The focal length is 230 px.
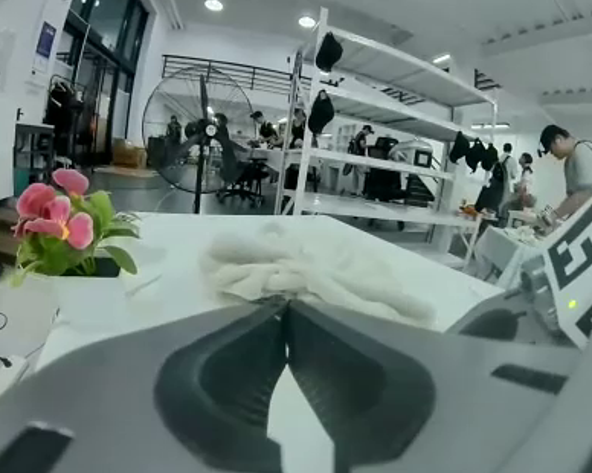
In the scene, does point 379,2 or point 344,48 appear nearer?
point 344,48

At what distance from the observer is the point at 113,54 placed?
119.74 inches

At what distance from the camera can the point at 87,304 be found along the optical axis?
177mm

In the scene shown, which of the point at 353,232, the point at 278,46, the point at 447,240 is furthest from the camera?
the point at 278,46

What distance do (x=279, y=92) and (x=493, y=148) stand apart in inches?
246.21

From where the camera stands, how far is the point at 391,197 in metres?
2.950

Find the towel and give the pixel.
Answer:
[316, 272]

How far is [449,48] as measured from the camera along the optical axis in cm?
193.7

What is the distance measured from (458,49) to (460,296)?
3.389 metres

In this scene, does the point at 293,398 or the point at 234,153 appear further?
the point at 234,153

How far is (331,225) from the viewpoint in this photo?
2.523ft

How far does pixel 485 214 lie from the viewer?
2.112 meters

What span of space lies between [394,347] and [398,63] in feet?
6.786

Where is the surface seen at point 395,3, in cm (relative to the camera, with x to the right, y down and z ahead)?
(113.0, -240.3, 158.0)

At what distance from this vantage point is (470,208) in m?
2.182

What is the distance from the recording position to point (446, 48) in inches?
76.18

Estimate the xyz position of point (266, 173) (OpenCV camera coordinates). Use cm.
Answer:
(-38.3, -81.0, 285.8)

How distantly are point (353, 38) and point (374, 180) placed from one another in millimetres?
2070
